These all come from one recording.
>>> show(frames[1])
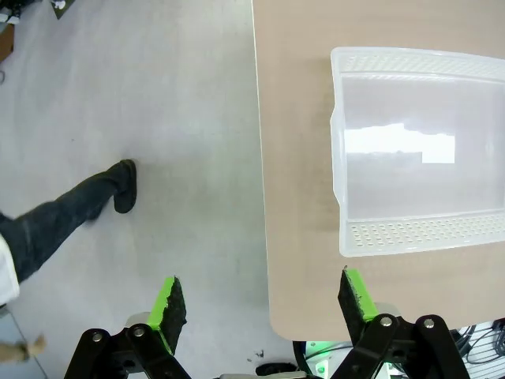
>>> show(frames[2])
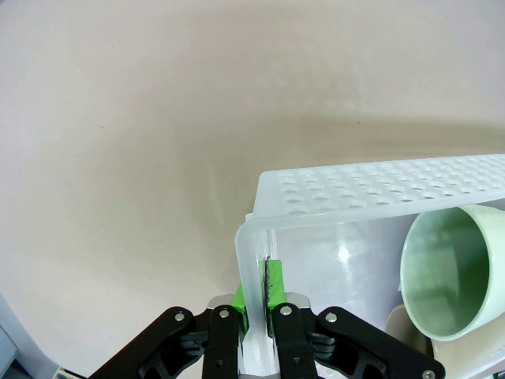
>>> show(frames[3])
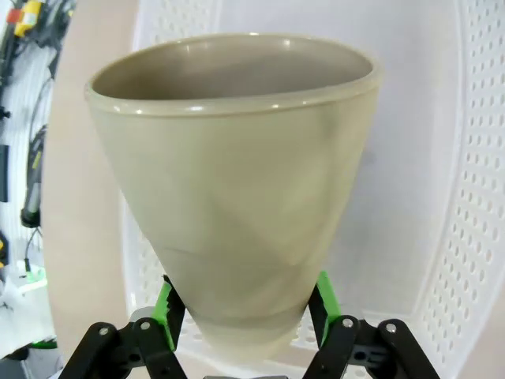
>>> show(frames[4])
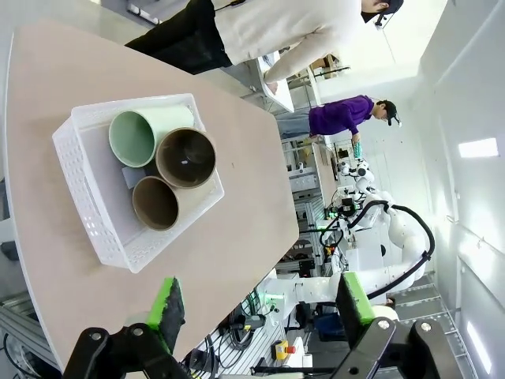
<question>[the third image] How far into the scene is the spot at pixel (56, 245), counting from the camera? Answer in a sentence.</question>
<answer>The spot at pixel (56, 245) has a depth from the camera of 29.1cm.</answer>
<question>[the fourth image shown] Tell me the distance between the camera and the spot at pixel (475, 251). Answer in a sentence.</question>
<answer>The spot at pixel (475, 251) is at a depth of 263.4cm.</answer>
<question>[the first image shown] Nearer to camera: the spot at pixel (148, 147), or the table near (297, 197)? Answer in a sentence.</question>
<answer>The spot at pixel (148, 147) and the table near (297, 197) differ in depth, and the closer of them is the table near (297, 197).</answer>
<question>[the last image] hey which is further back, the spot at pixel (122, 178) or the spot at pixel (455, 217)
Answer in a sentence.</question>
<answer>For the spot at pixel (122, 178) versus the spot at pixel (455, 217), the deeper object is the spot at pixel (455, 217).</answer>
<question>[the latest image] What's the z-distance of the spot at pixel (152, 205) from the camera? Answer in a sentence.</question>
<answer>The camera sees the spot at pixel (152, 205) at a depth of 44.9cm.</answer>
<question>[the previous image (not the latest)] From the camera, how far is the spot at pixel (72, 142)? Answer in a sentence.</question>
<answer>Looking through the camera, the spot at pixel (72, 142) is about 26.5cm away.</answer>
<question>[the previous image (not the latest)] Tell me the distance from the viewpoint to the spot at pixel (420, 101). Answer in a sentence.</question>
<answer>The z-distance from the camera to the spot at pixel (420, 101) is 17.1cm.</answer>
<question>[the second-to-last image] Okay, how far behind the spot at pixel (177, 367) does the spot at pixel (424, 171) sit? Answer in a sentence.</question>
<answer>From the camera, the spot at pixel (424, 171) is more distant than the spot at pixel (177, 367) by 9.5cm.</answer>
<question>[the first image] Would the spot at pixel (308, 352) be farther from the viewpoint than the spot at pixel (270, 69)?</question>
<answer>Yes.</answer>
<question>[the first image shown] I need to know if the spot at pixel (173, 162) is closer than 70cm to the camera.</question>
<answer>No.</answer>
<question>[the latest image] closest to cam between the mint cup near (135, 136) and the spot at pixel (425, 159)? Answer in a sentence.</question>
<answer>Weighing the mint cup near (135, 136) against the spot at pixel (425, 159) for camera distance, the nearer is the mint cup near (135, 136).</answer>
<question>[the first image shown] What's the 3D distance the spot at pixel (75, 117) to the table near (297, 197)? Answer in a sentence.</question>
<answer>The real-world distance between the spot at pixel (75, 117) and the table near (297, 197) is approximately 154.4cm.</answer>
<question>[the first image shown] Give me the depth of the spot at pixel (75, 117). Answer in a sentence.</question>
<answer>Seen from the camera, the spot at pixel (75, 117) lies at a depth of 138.2cm.</answer>
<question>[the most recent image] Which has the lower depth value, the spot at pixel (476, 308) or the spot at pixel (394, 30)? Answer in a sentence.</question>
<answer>Of the spot at pixel (476, 308) and the spot at pixel (394, 30), the shallower in depth is the spot at pixel (476, 308).</answer>
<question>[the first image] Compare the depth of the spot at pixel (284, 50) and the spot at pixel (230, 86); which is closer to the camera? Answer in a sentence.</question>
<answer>Checking the spot at pixel (284, 50) against the spot at pixel (230, 86), the one with less depth is the spot at pixel (284, 50).</answer>
